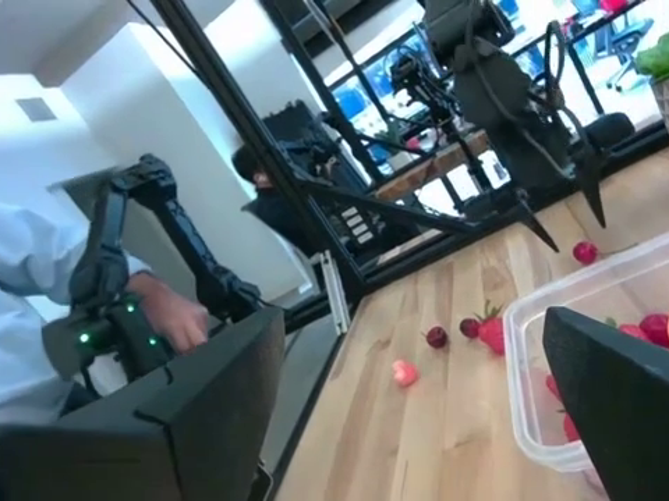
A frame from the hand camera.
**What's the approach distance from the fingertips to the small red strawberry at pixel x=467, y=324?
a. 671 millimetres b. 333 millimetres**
b. 333 millimetres

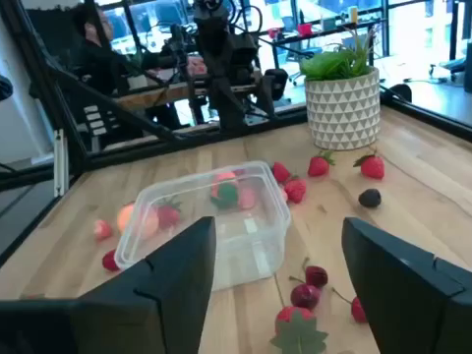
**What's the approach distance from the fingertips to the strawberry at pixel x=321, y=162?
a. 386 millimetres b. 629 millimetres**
a. 386 millimetres

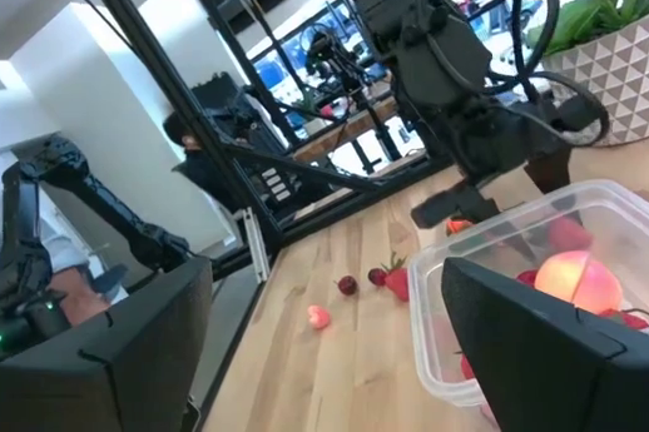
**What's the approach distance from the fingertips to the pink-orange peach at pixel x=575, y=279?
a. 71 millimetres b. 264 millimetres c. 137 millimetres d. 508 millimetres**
c. 137 millimetres

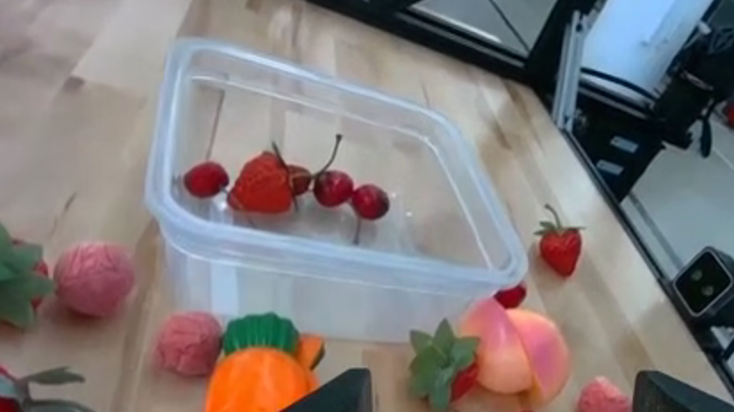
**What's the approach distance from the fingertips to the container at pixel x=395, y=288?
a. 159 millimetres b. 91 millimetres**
a. 159 millimetres

